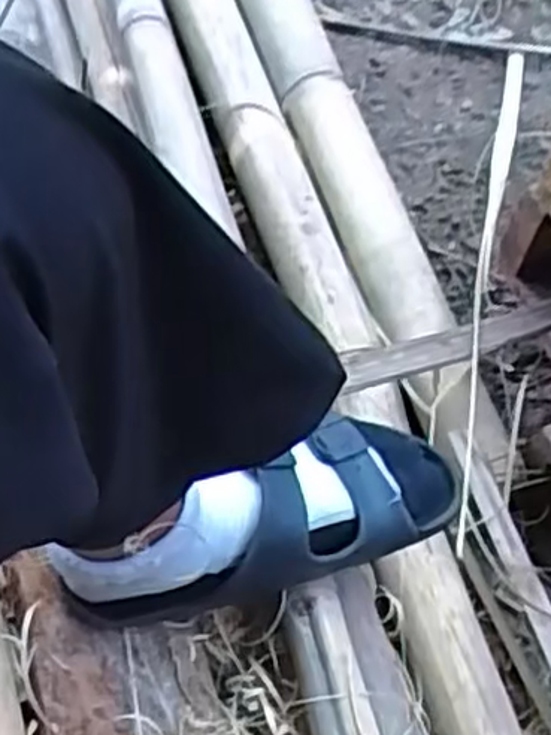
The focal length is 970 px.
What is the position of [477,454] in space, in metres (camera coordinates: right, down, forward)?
(0.171, 0.075, 0.828)

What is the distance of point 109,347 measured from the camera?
0.991ft

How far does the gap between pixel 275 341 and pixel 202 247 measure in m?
0.069

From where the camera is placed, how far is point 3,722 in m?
0.532

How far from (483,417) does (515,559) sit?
12.9cm

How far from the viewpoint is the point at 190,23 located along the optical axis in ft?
3.546

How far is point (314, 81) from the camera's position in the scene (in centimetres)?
99.6

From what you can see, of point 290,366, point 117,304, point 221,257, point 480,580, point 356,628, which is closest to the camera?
point 117,304

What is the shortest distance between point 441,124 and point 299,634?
67.2 cm

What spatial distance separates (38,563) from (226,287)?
34.2 cm

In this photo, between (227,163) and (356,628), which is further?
(227,163)

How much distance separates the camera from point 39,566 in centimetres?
60.1

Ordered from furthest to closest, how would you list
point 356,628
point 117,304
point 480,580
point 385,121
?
point 385,121
point 480,580
point 356,628
point 117,304

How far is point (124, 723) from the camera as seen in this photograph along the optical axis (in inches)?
22.17

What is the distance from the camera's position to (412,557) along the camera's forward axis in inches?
31.16

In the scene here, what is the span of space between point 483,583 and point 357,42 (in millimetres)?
615

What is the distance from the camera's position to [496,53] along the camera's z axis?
3.710 feet

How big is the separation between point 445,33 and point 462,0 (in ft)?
0.178

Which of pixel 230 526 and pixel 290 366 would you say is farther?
pixel 230 526

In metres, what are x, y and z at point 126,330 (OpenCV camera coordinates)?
(-0.047, -0.011, 0.306)

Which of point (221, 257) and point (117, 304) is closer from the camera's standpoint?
point (117, 304)

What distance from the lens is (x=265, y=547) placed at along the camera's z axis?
0.574 metres

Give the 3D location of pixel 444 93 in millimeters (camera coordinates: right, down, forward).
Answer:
(183, -297, 1115)
